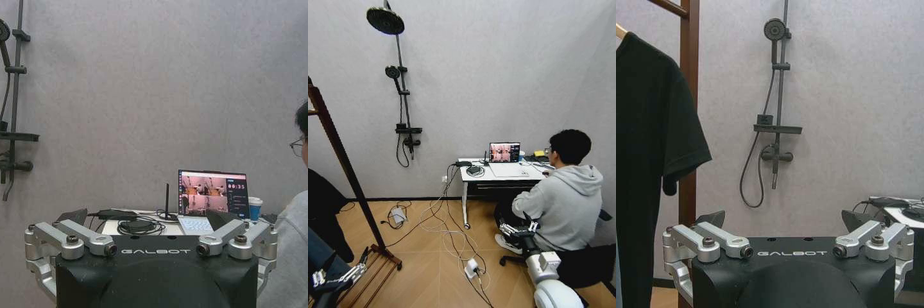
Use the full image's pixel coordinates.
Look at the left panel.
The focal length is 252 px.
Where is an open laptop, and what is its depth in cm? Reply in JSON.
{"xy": [213, 195], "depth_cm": 121.1}
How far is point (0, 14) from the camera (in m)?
1.39
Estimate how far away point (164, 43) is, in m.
1.39
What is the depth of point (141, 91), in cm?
140.2
